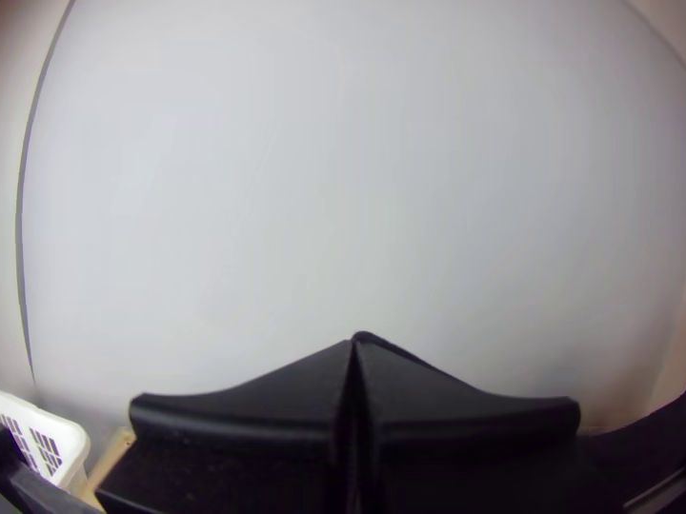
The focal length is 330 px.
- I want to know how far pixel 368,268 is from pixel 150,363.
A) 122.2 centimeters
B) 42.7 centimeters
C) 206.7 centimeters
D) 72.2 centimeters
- B
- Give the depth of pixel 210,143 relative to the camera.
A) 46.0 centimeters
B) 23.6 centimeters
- A
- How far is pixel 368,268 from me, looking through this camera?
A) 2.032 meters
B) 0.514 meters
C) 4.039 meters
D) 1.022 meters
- B
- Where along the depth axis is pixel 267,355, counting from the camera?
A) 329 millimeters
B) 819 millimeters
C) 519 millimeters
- C
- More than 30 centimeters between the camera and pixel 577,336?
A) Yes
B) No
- A
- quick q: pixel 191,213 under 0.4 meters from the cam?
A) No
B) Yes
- A
